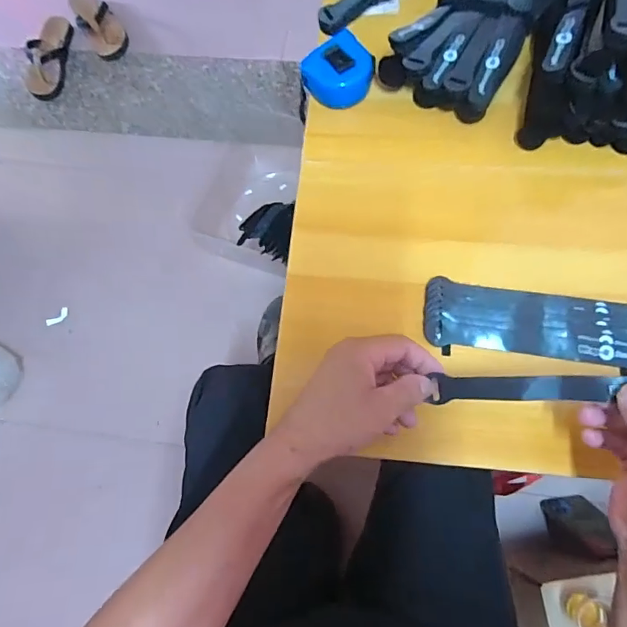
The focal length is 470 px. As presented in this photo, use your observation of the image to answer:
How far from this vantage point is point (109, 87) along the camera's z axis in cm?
120.0

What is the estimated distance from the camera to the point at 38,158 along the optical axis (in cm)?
119.1

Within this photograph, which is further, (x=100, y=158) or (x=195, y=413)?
(x=100, y=158)

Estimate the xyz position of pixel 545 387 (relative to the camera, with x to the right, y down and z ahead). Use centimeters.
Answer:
(19.2, 6.2, 38.1)

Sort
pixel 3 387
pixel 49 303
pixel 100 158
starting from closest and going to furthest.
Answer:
pixel 3 387
pixel 49 303
pixel 100 158

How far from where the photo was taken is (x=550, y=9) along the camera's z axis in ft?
1.587

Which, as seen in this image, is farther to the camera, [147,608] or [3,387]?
[3,387]

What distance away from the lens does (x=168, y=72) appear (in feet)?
3.958

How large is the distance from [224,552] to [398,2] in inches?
24.07

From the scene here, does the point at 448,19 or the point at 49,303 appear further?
the point at 49,303

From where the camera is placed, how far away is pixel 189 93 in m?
1.202

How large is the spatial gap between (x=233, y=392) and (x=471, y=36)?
0.483 m

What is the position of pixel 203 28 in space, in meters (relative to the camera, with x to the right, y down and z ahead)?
(-0.310, -0.805, 1.397)

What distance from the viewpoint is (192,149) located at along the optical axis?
1202 mm

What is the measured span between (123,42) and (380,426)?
1.300m

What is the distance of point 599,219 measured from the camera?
0.468 m

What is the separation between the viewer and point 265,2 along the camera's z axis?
4.618ft

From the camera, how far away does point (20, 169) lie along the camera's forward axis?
1.195 m

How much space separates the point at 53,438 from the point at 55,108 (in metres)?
0.804

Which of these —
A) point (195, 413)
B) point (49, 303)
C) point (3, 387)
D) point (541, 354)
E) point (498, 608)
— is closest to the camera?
point (541, 354)

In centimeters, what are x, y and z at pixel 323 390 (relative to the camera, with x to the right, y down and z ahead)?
(0.7, 5.6, 33.9)

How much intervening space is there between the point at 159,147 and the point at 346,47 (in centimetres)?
80.2

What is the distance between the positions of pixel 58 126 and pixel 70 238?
299mm
